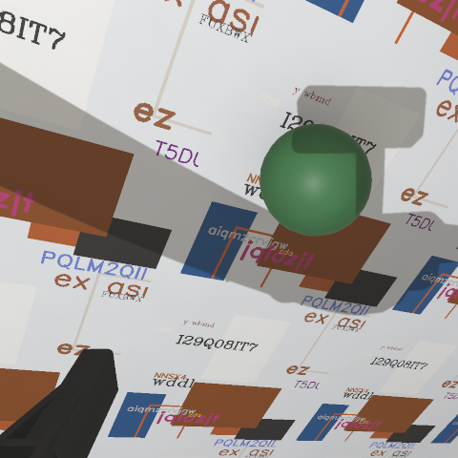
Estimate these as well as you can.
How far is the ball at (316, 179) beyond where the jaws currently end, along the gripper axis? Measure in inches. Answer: About 4.4 inches along the axis.
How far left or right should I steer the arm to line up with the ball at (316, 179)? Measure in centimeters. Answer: Looks like 1.4 centimeters right.
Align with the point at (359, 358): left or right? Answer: It's right for the point at (359, 358).
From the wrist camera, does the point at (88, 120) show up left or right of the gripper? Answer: Confirmed: left.
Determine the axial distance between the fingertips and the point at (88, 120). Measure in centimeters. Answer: Something like 13.1 centimeters.
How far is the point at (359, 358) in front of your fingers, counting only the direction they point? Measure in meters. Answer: That'd be 0.238 meters.
